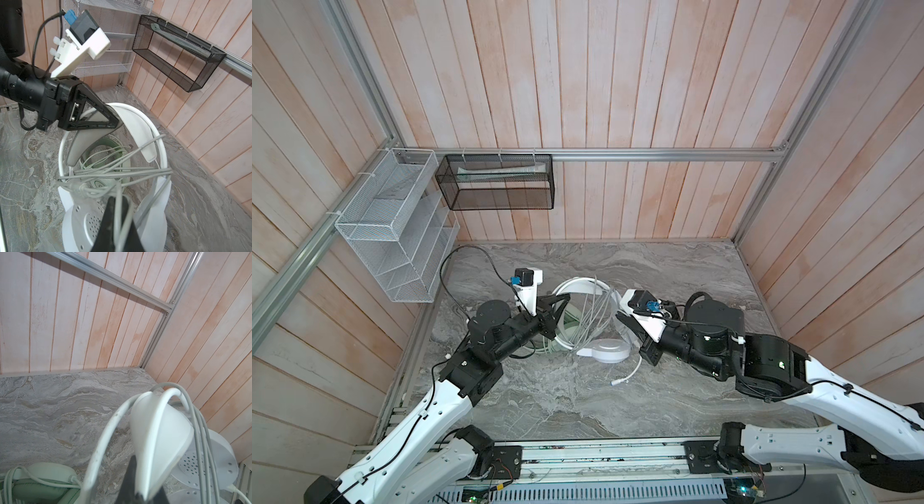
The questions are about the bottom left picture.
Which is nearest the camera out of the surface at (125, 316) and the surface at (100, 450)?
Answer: The surface at (100, 450) is nearer.
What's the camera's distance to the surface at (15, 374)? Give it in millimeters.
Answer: Looks like 540 millimeters.
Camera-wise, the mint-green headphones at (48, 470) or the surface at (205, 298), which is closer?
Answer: Going with the mint-green headphones at (48, 470).
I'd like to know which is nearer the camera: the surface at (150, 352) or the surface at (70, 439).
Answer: The nearer one is the surface at (70, 439).
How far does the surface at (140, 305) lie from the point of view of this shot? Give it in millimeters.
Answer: Depth: 700 millimeters.
